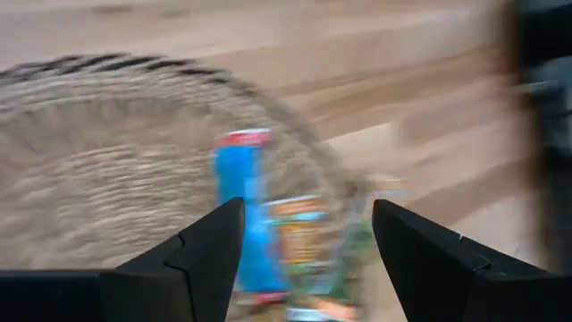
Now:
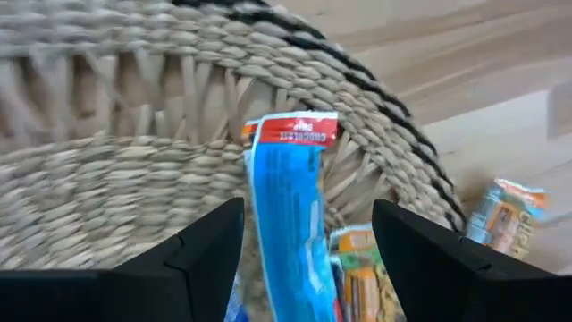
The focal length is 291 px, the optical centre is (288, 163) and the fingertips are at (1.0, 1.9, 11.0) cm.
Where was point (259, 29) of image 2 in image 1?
[223, 87]
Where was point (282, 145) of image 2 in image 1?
[241, 148]
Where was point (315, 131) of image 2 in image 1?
[254, 139]
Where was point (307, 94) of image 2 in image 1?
[251, 121]
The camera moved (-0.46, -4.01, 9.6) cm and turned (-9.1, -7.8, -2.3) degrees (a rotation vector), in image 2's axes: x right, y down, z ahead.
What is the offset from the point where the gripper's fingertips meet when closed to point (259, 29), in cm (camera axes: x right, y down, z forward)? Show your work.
In image 1: (223, 87)
Lens distortion: small
With the camera's turn undone = (223, 87) rotated by (9.1, 7.8, 2.3) degrees = (265, 35)
Shift in x = 265 - 259 = 6 px, too small to triangulate
Depth by eye: about 12.6 cm
Right of the camera = (x - centre x) * depth / focal length = (259 - 288) * 12.6 / 291 = -1.3 cm
Down from the camera = (y - centre y) * depth / focal length = (29 - 163) * 12.6 / 291 = -5.8 cm
Offset = (right, down, depth) - fingertips = (-1.3, -5.8, 12.6) - (1.0, 1.9, 11.0) = (-2.3, -7.7, 1.6) cm
Between the fingers? no
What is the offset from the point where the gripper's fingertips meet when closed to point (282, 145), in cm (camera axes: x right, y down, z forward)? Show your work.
In image 1: (241, 148)
Lens distortion: small
With the camera's turn undone = (241, 148) rotated by (9.1, 7.8, 2.3) degrees = (282, 100)
Shift in y = 100 - 145 = -45 px
Pixels from centre = 100 - 163 = -63 px
Depth = (focal length * move down - pixels from centre * move ahead) / shift = (291 * (-4.01) - (-63) * 9.6) / (-45) = (-1166.91 - (-604.8)) / (-45) = -562.11 / (-45) = 12.5 cm
Right of the camera = (x - centre x) * depth / focal length = (282 - 288) * 12.5 / 291 = -0.3 cm
Down from the camera = (y - centre y) * depth / focal length = (145 - 163) * 12.5 / 291 = -0.8 cm
Offset = (right, down, depth) - fingertips = (-0.3, -0.8, 12.5) - (1.0, 1.9, 11.0) = (-1.3, -2.7, 1.5) cm
Between the fingers? no
